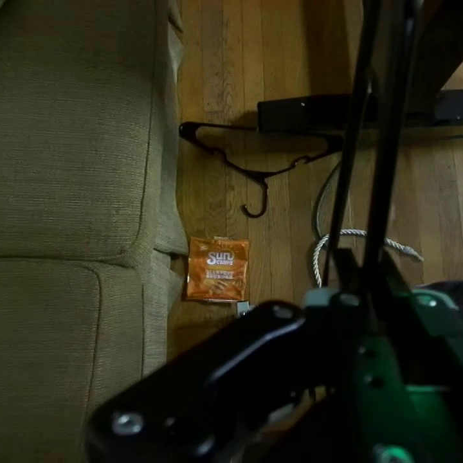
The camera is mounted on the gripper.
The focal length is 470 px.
**Tell me how far into the scene the orange chip bag at [218, 269] sits, measured from the camera. Use metres.**
That's 1.159m.

**Any idea how wide the orange chip bag at [218, 269] is in metres?**
It measures about 0.148m.

**Could you estimate how far the sofa at [19, 193] is from the camera in metres?**
It's about 0.685m away.

